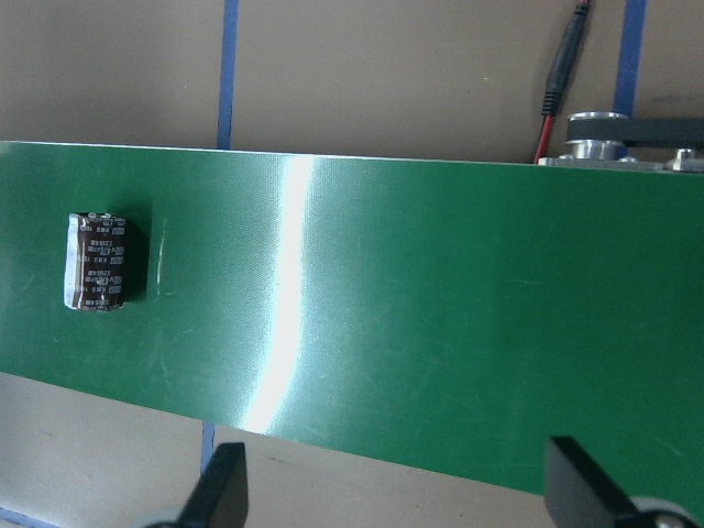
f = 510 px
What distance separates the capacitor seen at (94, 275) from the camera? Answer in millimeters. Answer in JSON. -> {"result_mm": 277}
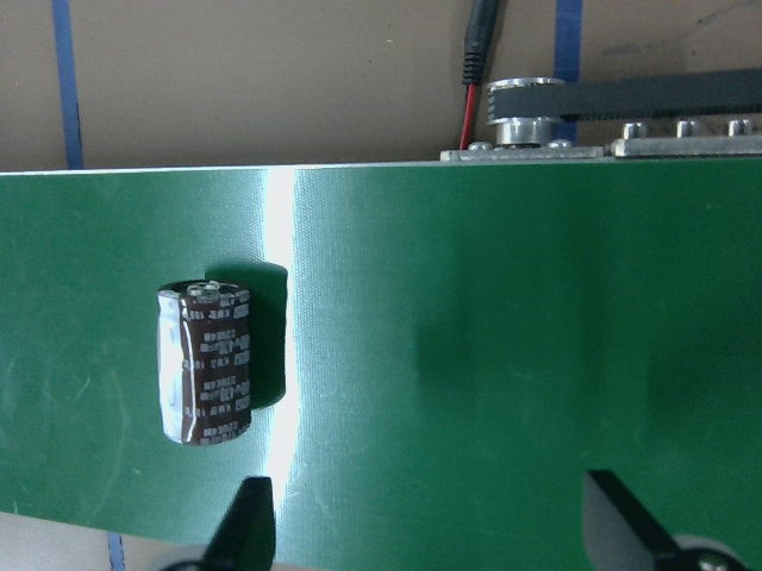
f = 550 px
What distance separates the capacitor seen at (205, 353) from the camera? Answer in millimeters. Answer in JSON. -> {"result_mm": 186}
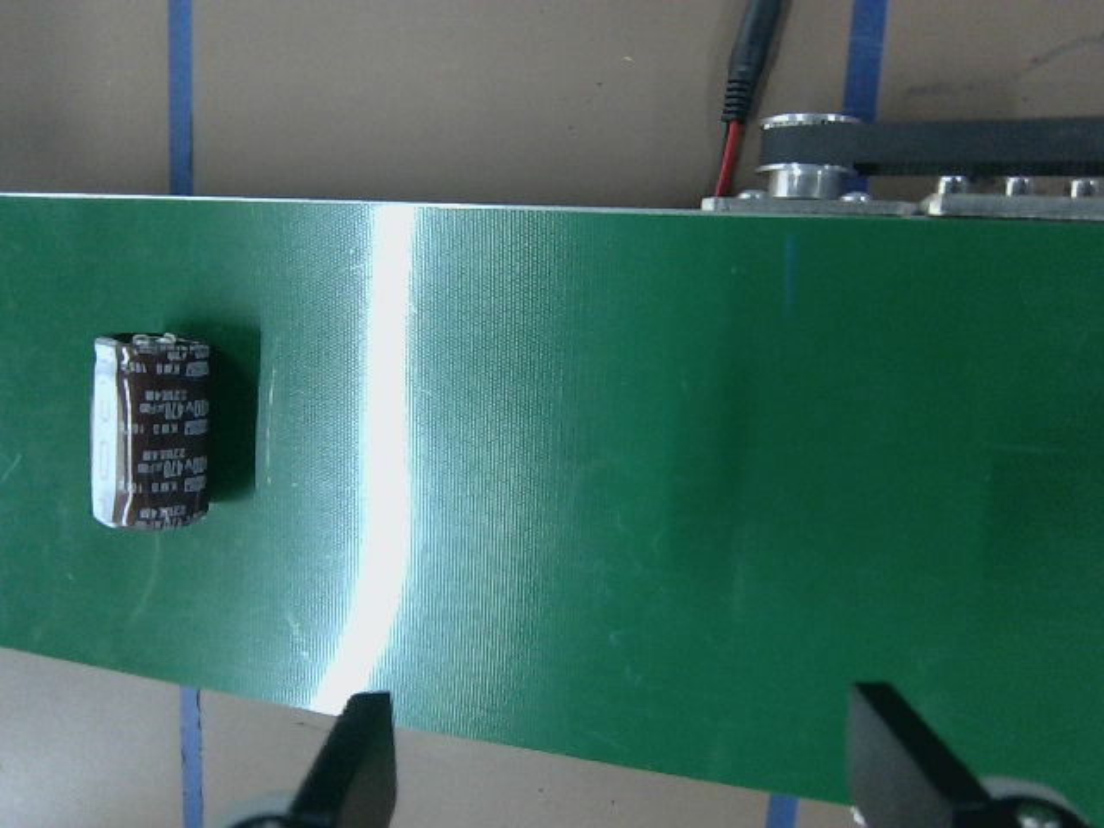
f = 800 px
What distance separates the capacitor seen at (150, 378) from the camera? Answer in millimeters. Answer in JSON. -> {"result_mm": 219}
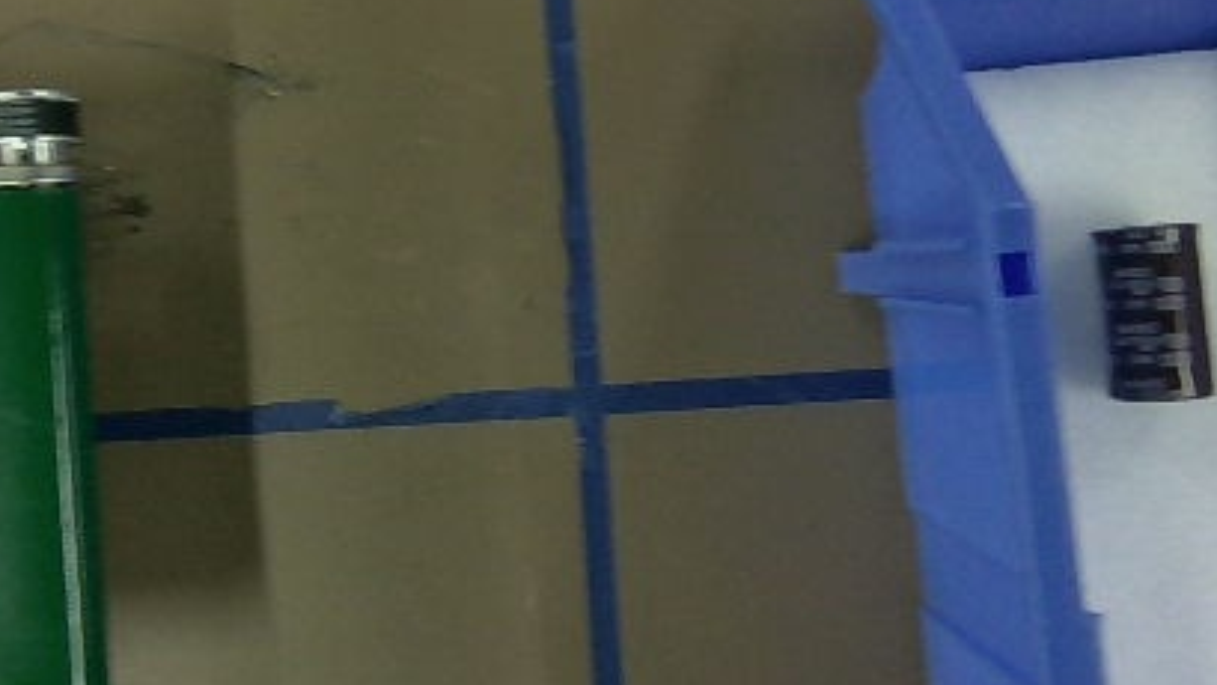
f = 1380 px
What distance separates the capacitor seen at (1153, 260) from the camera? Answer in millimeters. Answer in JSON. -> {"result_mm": 415}
